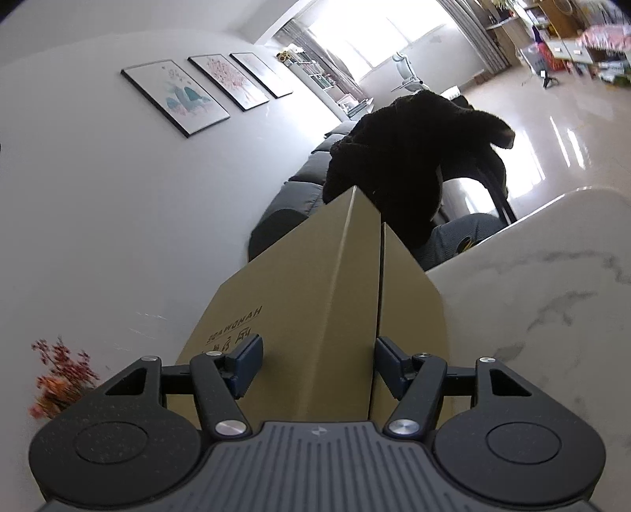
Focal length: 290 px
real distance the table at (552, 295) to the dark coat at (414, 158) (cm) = 64
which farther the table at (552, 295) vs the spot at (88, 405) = table at (552, 295)
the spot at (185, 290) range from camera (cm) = 109
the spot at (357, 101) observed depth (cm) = 382
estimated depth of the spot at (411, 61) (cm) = 334
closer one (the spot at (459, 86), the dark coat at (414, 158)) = dark coat at (414, 158)
